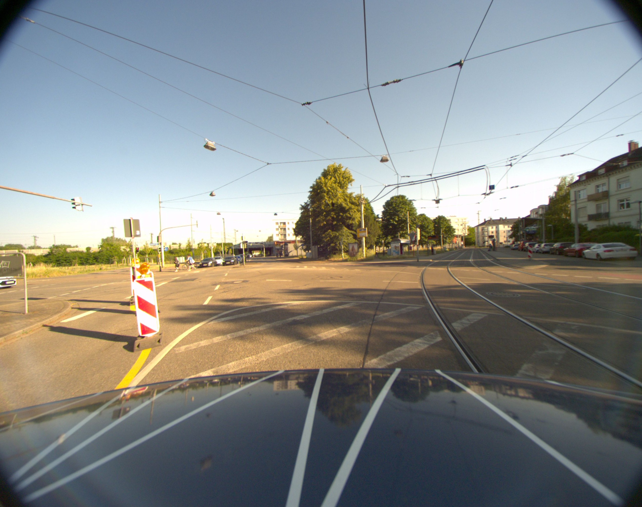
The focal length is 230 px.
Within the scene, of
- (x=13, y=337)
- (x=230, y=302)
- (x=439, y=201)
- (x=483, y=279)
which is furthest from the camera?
(x=439, y=201)

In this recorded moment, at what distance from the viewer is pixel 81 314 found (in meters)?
7.33

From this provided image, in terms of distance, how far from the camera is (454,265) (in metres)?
18.5

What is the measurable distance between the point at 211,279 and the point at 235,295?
6.69 meters

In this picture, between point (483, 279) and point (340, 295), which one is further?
point (483, 279)

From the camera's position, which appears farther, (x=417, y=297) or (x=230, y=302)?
(x=230, y=302)

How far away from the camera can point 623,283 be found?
27.2 ft

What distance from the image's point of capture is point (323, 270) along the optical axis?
17585 mm

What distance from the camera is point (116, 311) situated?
747cm

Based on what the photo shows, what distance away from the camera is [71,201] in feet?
49.8

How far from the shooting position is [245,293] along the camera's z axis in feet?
31.0

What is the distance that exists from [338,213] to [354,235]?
6.65m

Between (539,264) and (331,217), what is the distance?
24.4 m

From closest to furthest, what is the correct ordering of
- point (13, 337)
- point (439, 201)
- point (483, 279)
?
point (13, 337)
point (483, 279)
point (439, 201)

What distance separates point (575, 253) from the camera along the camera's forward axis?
73.0 feet

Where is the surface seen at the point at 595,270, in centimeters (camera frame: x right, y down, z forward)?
(1495, 77, 1235)

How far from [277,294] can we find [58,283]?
2193 cm

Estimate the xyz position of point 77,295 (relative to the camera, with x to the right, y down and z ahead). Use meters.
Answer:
(-12.47, 2.02, 11.47)

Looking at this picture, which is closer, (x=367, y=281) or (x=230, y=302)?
(x=230, y=302)

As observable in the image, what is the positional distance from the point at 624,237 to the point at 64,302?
40.2 m

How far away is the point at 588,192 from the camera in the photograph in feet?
142

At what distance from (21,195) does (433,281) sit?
69.7 feet

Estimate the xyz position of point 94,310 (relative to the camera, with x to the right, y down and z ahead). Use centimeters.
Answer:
(-794, 190, 787)
